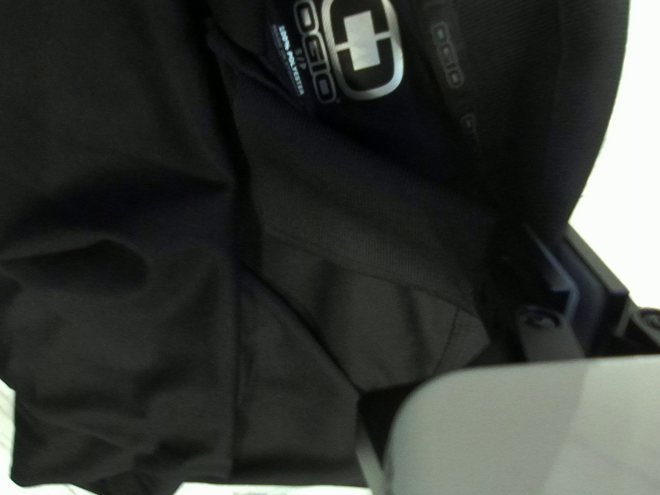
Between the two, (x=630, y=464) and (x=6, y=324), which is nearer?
(x=630, y=464)

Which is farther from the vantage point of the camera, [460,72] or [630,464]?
[460,72]

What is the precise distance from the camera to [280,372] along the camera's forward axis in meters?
0.220

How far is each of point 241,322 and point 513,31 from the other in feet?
0.484

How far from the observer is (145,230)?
19.3 cm

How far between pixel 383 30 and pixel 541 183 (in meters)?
0.067

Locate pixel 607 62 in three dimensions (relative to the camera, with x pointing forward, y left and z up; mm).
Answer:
(129, -71, 47)

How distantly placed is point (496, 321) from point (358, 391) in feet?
0.357

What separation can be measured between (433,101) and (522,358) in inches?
3.60

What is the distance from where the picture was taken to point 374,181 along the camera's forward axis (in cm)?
16.2

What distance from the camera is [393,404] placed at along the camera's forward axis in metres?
0.094

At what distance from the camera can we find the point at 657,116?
0.539ft

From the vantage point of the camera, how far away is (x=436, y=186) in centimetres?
15.9

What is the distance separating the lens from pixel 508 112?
15.1cm

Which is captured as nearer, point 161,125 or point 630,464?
point 630,464

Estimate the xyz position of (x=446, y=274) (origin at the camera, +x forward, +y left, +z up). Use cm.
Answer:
(16.7, -3.9, -0.9)

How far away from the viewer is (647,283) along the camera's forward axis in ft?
0.628
